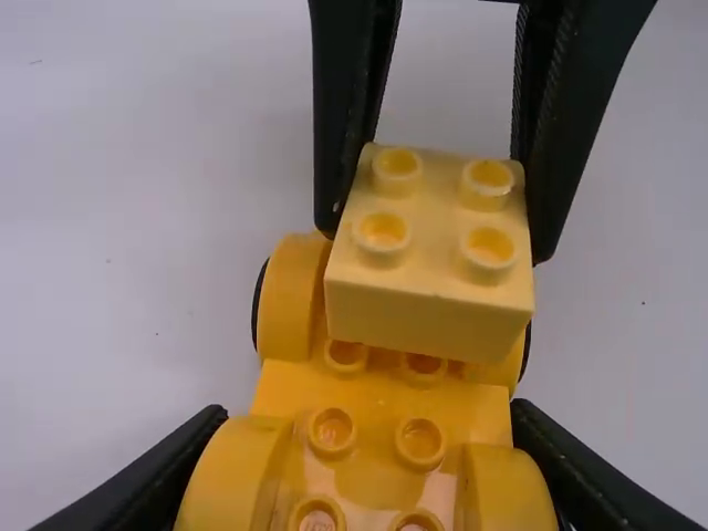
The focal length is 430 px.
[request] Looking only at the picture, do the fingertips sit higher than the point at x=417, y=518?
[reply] yes
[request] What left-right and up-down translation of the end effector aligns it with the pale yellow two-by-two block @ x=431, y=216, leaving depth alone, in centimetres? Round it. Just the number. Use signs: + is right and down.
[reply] (+1, -5)
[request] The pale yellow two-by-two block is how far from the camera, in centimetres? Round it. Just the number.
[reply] 8
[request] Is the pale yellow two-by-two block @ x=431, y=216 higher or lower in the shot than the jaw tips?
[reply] higher
